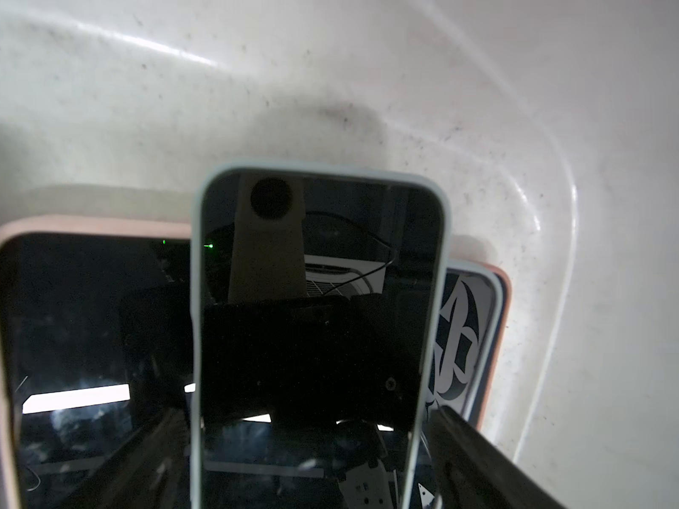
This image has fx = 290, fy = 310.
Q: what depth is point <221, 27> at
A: Around 7.7 cm.
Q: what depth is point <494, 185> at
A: Around 11.7 cm.
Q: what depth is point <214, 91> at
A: Around 7.9 cm.
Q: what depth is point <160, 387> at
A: Around 8.7 cm.
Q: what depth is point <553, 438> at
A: Around 14.2 cm.
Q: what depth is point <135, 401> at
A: Around 8.5 cm.
